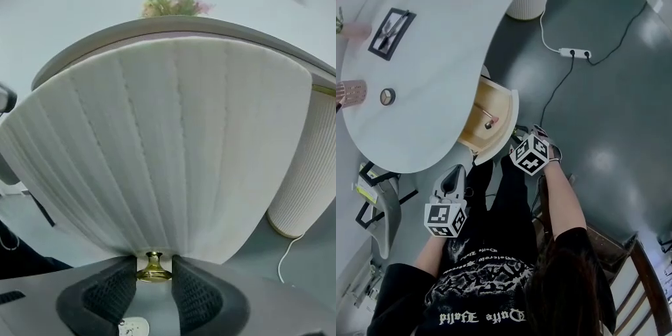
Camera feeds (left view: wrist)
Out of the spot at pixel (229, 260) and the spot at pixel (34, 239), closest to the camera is the spot at pixel (229, 260).
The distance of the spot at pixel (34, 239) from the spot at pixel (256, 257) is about 65.3 inches.
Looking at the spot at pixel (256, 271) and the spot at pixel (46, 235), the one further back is the spot at pixel (46, 235).
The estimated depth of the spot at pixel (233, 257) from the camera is 22.6 inches.
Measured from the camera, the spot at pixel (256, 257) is 21.3 inches away.
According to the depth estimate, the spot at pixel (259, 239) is 24.5 inches from the camera.
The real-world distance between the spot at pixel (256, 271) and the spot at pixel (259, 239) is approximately 7.6 inches.
